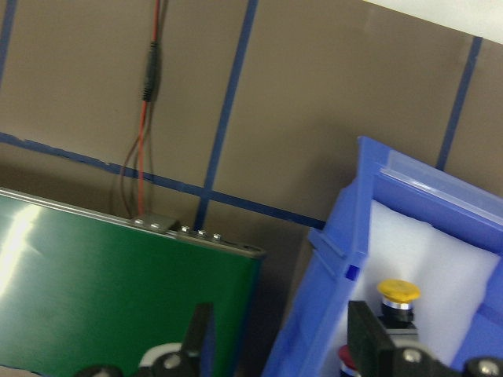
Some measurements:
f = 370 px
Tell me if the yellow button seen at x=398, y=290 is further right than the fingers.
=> Yes
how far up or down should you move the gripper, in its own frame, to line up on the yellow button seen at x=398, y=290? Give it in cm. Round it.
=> down: 6
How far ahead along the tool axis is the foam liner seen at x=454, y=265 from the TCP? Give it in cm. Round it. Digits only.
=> 21
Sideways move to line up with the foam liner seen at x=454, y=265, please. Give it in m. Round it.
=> right: 0.19
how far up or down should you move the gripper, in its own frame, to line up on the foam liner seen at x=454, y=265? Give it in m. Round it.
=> down: 0.04
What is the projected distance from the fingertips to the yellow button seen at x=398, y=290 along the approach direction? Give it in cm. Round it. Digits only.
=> 18
